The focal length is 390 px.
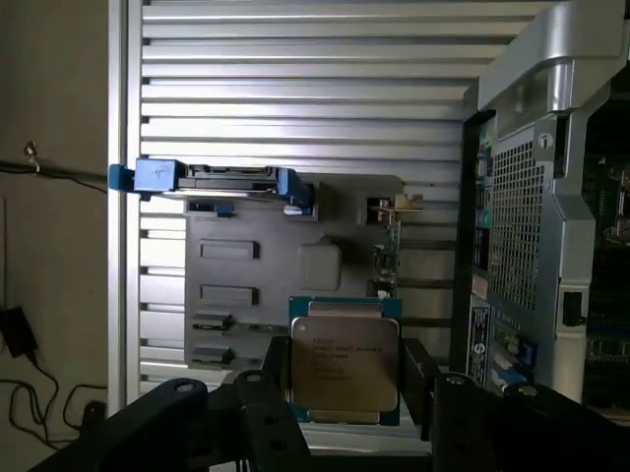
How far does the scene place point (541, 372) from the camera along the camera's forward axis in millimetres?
228

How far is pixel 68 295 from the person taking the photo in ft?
4.317

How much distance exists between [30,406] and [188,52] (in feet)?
5.009

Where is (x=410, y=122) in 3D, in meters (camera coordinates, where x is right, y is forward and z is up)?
(0.094, 0.378, 0.116)

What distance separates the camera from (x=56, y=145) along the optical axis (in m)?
1.299

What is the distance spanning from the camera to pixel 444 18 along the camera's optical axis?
0.370 m

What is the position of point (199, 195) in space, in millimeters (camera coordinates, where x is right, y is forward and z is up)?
(-75, 251, 29)

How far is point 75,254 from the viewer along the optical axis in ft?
4.274

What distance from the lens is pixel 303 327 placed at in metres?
0.138

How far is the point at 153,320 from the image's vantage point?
41.6 cm

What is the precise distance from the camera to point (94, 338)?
1.314 m

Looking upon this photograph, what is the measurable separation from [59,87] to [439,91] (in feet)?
4.543

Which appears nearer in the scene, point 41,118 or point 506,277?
point 506,277

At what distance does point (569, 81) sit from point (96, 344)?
58.37 inches

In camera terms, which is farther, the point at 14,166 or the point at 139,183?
the point at 14,166

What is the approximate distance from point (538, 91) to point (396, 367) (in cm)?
20.3

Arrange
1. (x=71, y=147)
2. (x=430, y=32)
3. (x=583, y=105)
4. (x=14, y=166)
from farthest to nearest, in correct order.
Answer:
1. (x=71, y=147)
2. (x=14, y=166)
3. (x=430, y=32)
4. (x=583, y=105)

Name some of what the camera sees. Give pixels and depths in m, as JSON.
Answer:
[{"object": "cpu", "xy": [346, 358], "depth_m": 0.137}]
